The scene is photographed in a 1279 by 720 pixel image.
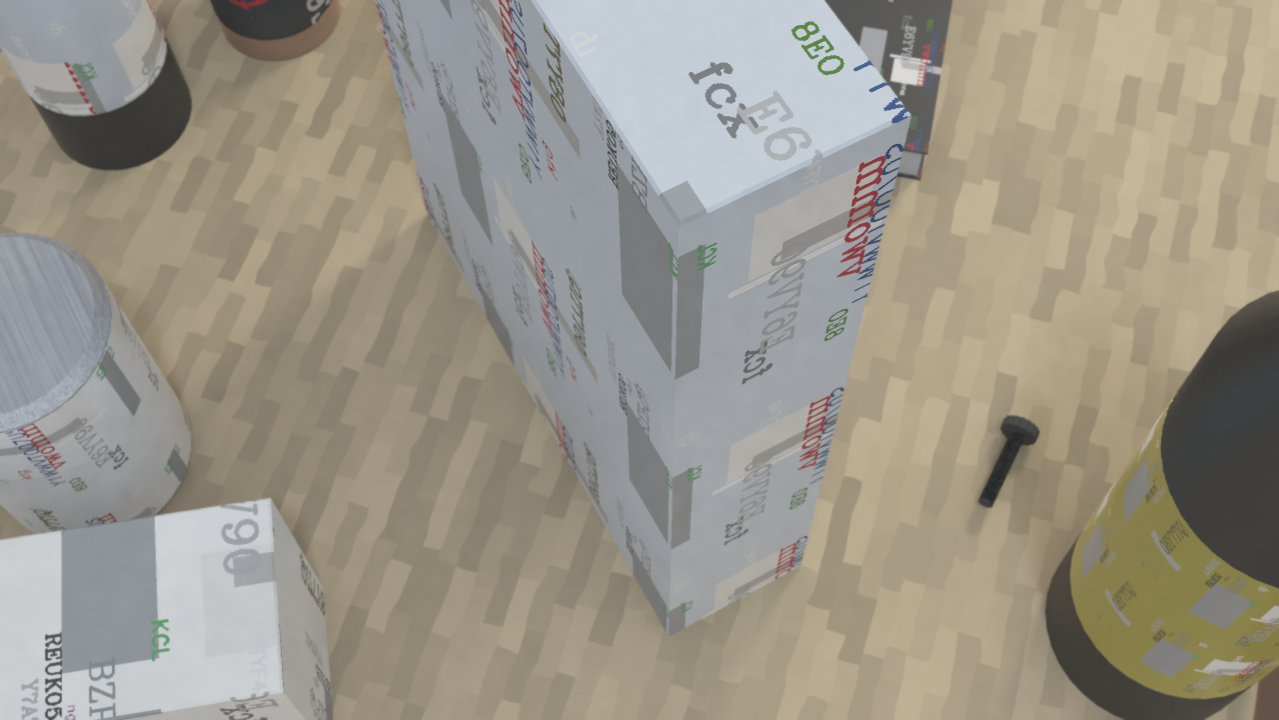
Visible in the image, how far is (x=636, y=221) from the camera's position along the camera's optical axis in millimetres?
355

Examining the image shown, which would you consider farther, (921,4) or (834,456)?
(921,4)

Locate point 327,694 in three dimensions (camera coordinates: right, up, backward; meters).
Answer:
(-0.110, -0.118, -0.565)

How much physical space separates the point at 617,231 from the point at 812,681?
0.843ft

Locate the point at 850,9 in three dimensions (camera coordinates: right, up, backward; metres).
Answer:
(0.090, 0.150, -0.684)

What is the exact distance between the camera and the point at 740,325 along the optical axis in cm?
38.2

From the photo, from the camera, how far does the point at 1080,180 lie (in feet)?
2.194

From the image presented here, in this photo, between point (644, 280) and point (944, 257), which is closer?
point (644, 280)

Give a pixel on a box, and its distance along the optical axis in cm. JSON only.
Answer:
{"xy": [663, 249], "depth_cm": 34.4}

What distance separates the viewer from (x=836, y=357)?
17.05 inches

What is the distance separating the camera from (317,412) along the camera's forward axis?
62.5 cm

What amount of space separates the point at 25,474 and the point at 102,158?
7.09 inches

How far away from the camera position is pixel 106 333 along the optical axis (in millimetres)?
521

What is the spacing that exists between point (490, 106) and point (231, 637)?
18.2 cm

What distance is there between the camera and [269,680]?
48.5 centimetres

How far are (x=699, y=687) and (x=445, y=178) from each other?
0.670 feet

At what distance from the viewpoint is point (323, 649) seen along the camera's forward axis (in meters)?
0.571

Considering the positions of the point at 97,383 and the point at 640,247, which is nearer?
the point at 640,247
